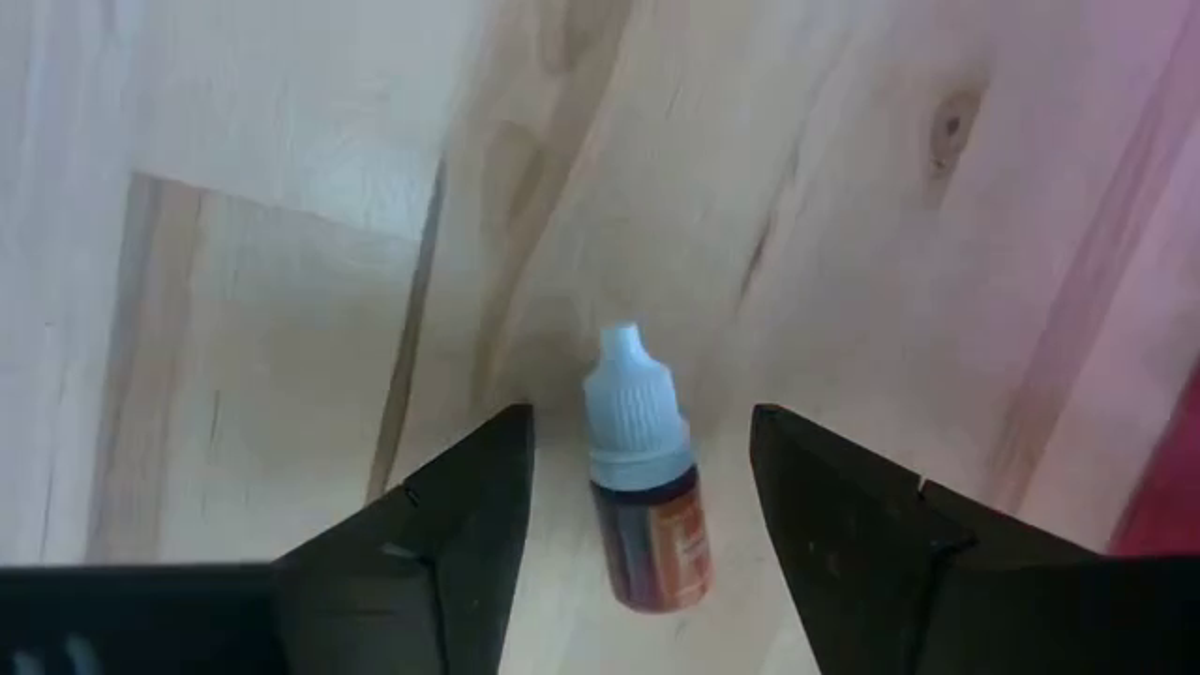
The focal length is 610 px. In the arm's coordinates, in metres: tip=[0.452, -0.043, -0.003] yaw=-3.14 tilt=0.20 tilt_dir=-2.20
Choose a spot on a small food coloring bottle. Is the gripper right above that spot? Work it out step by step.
Small food coloring bottle: pixel (640, 492)
Spot straight below the gripper: (656, 441)
Gap right in the picture ≈ -0.006 m
Gap up in the picture ≈ -0.003 m
Picture right, in the arm's axes = (cos(yaw), sin(yaw)) = (cos(-3.14), sin(-3.14)) = (-1.000, -0.002)
Picture up, in the arm's axes = (-sin(yaw), cos(yaw)) = (0.002, -1.000)
Move = gap right × picture right + gap up × picture up = -0.006 × (-1.000, -0.002) + (-0.003) × (0.002, -1.000) = (0.006, 0.003) m
Goal = tip + move = (0.452, -0.043) + (0.006, 0.003) = (0.458, -0.040) m
Distance to move = √(0.006² + 0.003²) = 0.007 m
Lined up (within 0.02 m)? 0.007 < 0.02, so yes
